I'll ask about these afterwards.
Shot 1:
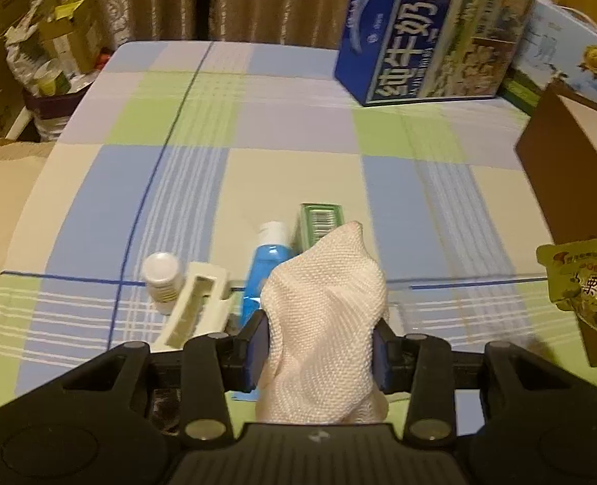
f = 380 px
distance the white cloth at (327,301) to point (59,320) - 23.7cm
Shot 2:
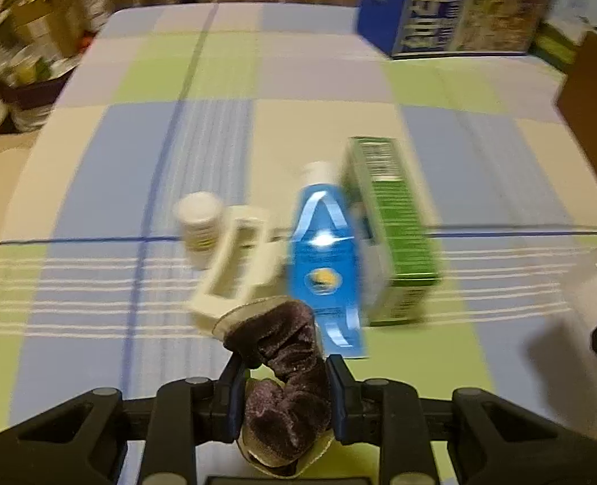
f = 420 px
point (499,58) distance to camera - 54.3cm
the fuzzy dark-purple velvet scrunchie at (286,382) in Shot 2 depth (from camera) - 13.5cm
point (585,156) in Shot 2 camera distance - 41.0cm
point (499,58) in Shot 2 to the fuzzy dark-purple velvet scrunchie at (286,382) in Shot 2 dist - 60.5cm
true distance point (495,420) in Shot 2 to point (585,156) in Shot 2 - 46.3cm
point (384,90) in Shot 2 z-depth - 43.2cm
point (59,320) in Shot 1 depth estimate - 25.9cm
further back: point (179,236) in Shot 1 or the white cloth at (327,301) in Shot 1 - Point (179,236) in Shot 1
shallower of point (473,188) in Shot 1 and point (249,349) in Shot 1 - Point (249,349) in Shot 1
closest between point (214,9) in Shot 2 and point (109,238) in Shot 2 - Point (109,238) in Shot 2
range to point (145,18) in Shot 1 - 126.6cm
